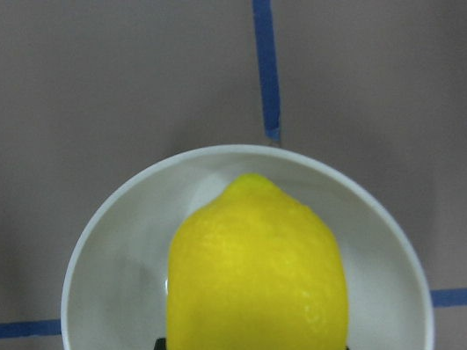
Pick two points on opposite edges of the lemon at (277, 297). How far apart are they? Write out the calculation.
Real size ~ 5.7 cm
Edges: (167, 297), (346, 297)
Apparent size = 346 - 167 = 179 px
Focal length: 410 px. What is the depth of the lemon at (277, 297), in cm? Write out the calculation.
Distance from the camera = focal length * real size / apparent size = 410 * 5.7 / 179 = 13.1 cm
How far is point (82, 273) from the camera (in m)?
0.18
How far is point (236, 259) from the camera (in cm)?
12.3
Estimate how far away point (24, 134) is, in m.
0.24
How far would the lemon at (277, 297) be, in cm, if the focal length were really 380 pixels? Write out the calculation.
Distance from the camera = focal length * real size / apparent size = 380 * 5.7 / 179 = 12.1 cm
